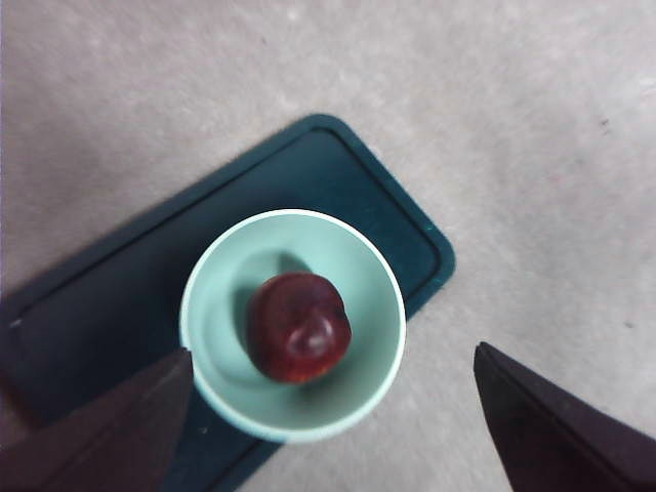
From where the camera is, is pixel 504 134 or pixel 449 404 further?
pixel 504 134

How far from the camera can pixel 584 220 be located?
40.5 cm

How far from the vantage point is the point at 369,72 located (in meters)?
0.395

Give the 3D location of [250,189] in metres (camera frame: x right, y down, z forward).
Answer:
(-0.060, -0.041, 0.328)

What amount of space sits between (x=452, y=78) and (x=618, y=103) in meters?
0.186

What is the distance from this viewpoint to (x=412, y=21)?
0.429m

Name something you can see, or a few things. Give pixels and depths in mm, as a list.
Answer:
- teal bowl (218, 279): 273 mm
- counter (532, 144): 418 mm
- dark tray (97, 302): 277 mm

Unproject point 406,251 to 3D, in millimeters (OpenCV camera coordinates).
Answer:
(52, 4, 344)

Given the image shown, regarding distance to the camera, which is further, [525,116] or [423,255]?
[525,116]

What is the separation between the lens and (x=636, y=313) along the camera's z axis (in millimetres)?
387

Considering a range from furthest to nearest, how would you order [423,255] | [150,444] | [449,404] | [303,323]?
1. [423,255]
2. [449,404]
3. [303,323]
4. [150,444]

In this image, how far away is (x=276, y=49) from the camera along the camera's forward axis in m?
0.376

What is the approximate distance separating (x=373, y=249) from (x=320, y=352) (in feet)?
0.229

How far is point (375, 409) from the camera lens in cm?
30.3

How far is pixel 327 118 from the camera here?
0.362 metres

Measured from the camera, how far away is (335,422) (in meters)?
0.236

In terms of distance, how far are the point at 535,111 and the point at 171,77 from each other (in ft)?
1.044

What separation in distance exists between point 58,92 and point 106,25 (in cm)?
6.7
